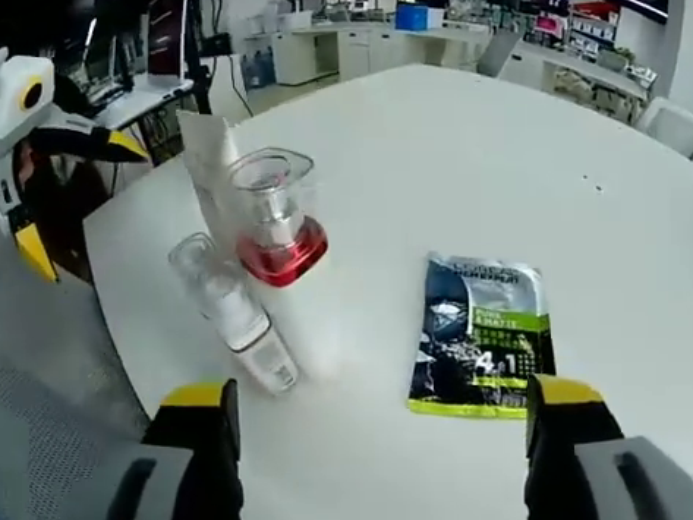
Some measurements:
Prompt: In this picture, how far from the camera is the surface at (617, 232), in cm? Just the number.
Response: 28.4

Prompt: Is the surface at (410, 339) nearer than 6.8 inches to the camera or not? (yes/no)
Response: no

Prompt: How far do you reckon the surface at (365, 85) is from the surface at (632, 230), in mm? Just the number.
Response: 711

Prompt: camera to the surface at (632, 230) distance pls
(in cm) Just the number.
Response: 28.2

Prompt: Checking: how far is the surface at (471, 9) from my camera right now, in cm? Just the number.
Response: 352.2

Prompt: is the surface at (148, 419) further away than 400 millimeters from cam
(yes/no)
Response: no

